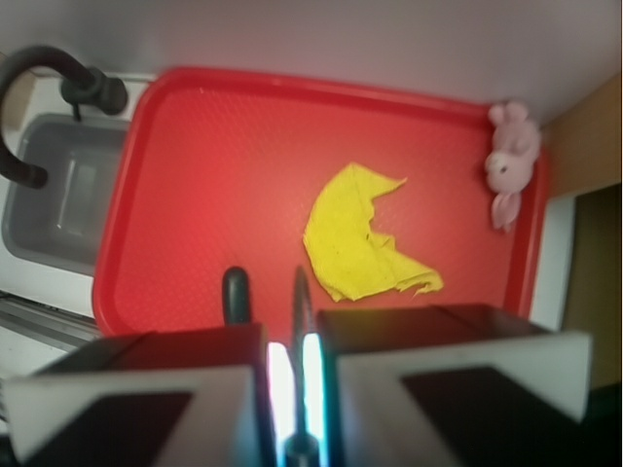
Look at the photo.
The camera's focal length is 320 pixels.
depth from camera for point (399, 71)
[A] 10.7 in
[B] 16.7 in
A
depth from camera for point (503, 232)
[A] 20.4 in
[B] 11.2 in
B
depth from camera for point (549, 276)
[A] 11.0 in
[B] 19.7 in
A
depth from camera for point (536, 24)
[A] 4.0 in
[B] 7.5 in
B
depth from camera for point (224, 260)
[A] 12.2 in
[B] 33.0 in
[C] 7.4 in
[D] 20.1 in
A
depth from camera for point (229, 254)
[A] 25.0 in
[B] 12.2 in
B
